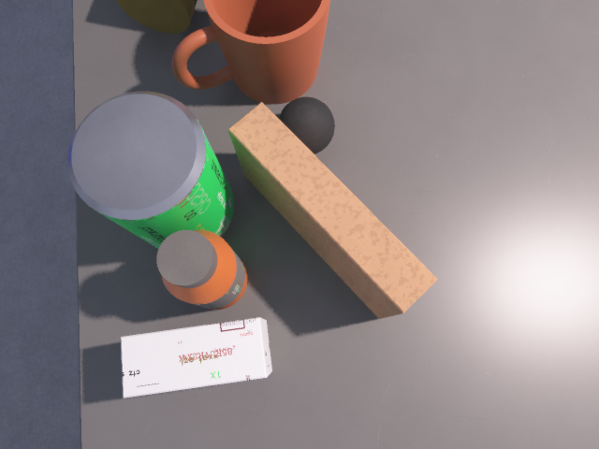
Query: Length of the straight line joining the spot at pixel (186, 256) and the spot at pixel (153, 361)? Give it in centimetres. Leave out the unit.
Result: 7.5
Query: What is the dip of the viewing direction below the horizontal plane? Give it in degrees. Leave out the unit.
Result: 76
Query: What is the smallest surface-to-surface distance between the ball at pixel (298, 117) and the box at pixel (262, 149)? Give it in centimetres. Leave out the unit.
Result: 0.8
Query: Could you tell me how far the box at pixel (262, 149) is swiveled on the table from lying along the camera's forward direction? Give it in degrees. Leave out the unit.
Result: 41
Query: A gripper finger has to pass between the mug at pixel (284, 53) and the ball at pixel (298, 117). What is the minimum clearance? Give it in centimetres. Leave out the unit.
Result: 1.2
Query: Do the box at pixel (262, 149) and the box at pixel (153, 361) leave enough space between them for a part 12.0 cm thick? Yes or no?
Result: no
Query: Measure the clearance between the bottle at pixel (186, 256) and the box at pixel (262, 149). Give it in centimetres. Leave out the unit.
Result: 4.5
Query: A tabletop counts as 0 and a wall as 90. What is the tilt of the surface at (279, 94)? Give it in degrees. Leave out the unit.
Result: 85
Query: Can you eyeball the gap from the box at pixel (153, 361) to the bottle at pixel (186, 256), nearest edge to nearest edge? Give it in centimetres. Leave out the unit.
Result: 1.2
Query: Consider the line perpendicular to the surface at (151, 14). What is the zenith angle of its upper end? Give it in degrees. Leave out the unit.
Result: 90
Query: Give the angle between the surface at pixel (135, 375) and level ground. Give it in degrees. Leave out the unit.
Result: 0
